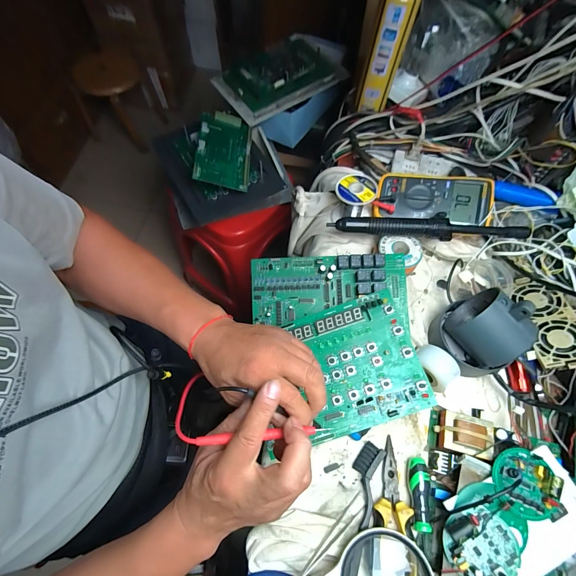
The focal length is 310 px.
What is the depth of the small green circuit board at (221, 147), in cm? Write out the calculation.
Edges: (222, 112), (222, 188)
Real size across the view ≈ 17.7 cm
Size in pixels = 188 − 112 = 76 px
Distance = focal length × real size / size in pixels = 310 × 17.7 / 76 = 72.2 cm
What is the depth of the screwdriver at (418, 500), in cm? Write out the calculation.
Edges: (416, 457), (425, 534)
Real size across the view ≈ 9.3 cm
Size in pixels = √((425 − 416)² + (534 − 457)²) = 78 px
Distance = focal length × real size / size in pixels = 310 × 9.3 / 78 = 37.0 cm
